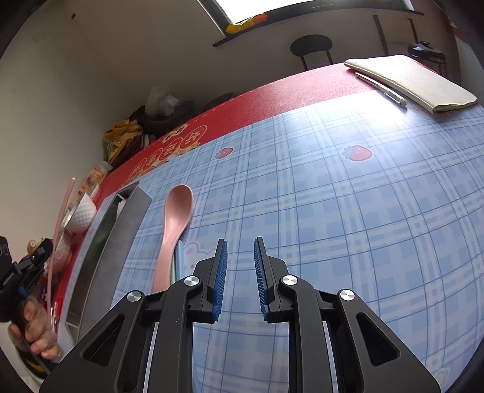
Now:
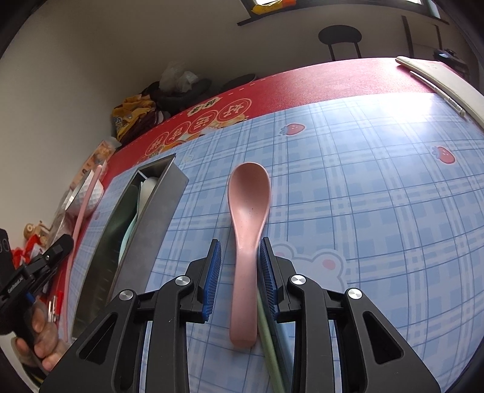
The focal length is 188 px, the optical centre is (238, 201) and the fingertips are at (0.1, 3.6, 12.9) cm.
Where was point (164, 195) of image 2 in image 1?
[131, 212]
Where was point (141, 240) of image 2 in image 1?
[114, 244]
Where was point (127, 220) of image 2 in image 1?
[109, 232]
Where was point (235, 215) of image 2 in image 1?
[165, 223]
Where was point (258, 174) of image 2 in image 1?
[185, 193]
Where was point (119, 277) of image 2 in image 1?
[97, 273]
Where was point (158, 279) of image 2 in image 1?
[126, 272]
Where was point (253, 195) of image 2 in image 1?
[181, 208]
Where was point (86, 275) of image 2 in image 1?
[78, 277]
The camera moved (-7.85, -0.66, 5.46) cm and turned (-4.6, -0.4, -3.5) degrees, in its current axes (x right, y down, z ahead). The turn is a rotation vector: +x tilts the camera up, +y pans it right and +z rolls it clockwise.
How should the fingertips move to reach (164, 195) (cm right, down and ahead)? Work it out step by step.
Same point in image 1: (131, 212)
Lens distortion: too large to triangulate
Depth by eye ~ 19.8 cm
Right of the camera ~ -8.3 cm
Down from the camera ~ -0.6 cm
From the fingertips = (right, down, depth) - fingertips = (-8.3, -0.6, 19.8) - (0.1, 3.6, 12.9) = (-8.4, -4.2, 6.9) cm
Between the fingers? no
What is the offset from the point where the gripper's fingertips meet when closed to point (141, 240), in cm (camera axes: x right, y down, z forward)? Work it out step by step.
Same point in image 1: (114, 244)
Lens distortion: too large to triangulate
Depth by eye ~ 16.6 cm
Right of the camera ~ -9.6 cm
Down from the camera ~ 3.9 cm
From the fingertips = (right, down, depth) - fingertips = (-9.6, 3.9, 16.6) - (0.1, 3.6, 12.9) = (-9.7, 0.3, 3.7) cm
Between the fingers? no
